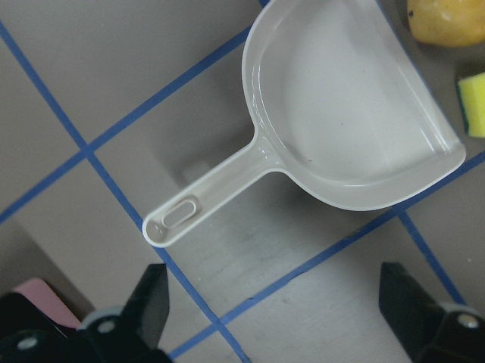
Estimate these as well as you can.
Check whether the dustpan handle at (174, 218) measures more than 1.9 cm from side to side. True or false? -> True
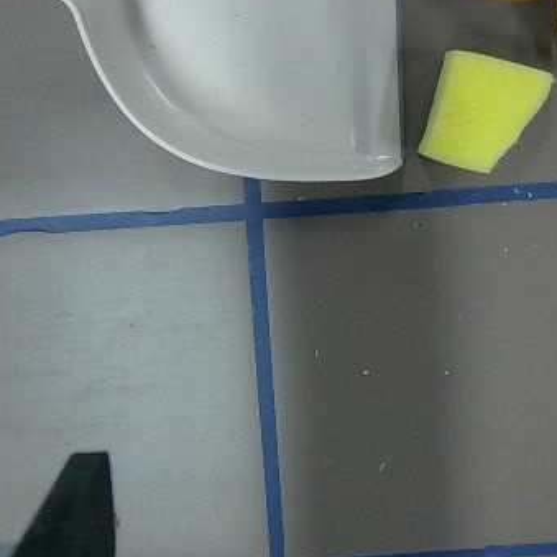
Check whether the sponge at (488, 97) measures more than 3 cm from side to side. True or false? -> True
